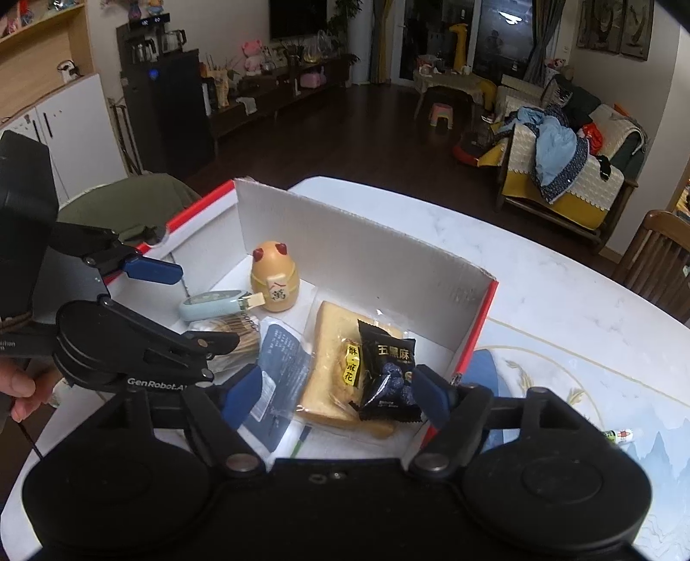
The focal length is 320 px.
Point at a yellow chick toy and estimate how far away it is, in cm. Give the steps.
Location: (276, 276)
Edges: (250, 276), (299, 276)
Size in pixels = 299 - 250 = 49 px
Real size ≈ 4.9 cm
Depth = focal length * real size / size in pixels = 320 * 4.9 / 49 = 32.0 cm
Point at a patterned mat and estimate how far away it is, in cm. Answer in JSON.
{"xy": [604, 401], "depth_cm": 26.2}
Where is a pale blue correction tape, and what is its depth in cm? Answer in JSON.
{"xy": [211, 304], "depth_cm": 29.3}
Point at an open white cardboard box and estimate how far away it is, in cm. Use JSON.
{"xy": [357, 241], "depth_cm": 28.9}
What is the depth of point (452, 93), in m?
2.62
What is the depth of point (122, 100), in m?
1.52
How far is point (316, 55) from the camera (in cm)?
293.0
